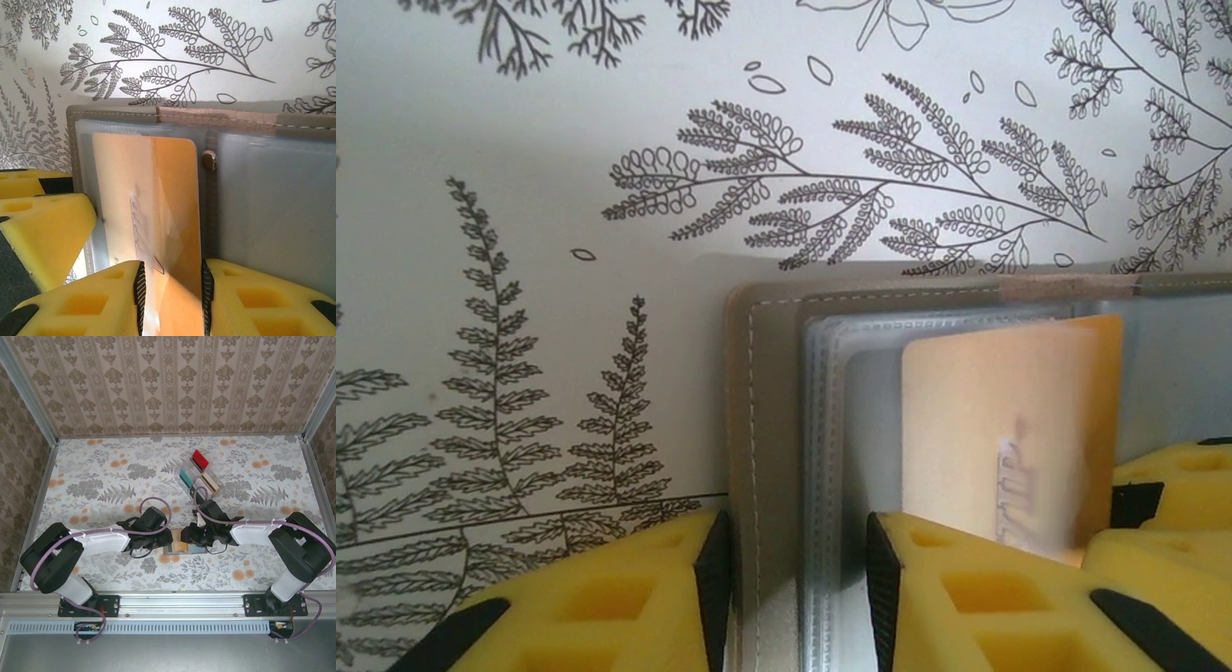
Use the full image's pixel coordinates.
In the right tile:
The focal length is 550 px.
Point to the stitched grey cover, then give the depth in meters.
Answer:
[768, 420], 0.086 meters

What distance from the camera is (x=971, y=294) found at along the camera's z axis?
99mm

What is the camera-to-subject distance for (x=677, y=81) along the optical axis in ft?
0.266

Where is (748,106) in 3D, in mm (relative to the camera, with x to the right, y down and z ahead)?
(-6, -37, 86)

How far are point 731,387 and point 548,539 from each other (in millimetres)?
36

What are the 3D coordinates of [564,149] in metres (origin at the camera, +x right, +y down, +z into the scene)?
(-0.032, -0.026, 0.076)

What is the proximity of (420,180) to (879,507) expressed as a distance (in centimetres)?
8.5

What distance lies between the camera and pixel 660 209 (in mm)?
83

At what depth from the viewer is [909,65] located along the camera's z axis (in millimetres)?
98

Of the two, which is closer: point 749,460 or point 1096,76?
point 749,460

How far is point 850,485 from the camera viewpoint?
9.2 cm

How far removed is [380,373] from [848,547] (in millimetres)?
75

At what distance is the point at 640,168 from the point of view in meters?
0.081

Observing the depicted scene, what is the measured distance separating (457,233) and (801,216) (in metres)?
0.051

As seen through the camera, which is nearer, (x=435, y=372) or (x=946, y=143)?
(x=435, y=372)

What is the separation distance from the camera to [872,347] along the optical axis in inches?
3.54

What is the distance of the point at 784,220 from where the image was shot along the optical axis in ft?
0.301
